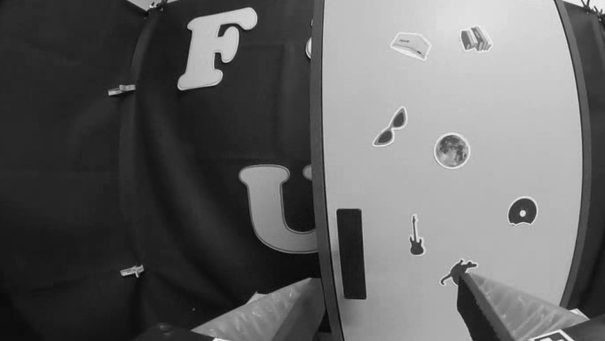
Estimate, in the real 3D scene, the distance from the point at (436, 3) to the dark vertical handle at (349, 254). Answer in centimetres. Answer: 41.1
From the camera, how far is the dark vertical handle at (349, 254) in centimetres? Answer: 36.6
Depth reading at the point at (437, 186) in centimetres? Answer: 32.3
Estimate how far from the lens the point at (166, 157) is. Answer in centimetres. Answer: 104.0
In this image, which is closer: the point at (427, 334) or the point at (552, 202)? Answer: point at (552, 202)
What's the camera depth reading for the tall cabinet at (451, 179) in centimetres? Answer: 31.7
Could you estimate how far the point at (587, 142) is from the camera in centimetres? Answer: 24.2
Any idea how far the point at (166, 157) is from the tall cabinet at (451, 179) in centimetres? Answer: 101.7
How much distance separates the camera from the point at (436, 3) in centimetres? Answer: 30.6
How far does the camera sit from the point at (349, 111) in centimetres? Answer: 35.6
